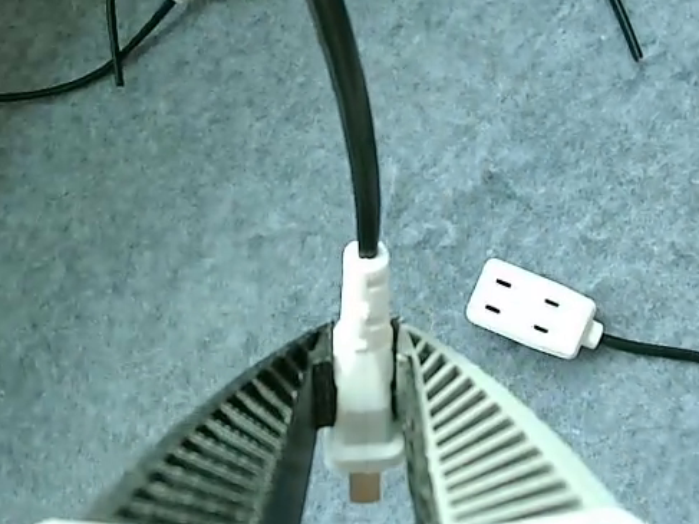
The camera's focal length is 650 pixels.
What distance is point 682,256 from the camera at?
~0.269 m
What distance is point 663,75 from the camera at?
~0.271 m
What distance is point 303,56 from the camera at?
~0.314 m
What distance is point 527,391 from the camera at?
~0.286 m
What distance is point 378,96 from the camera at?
~0.304 m
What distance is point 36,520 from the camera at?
~0.352 m
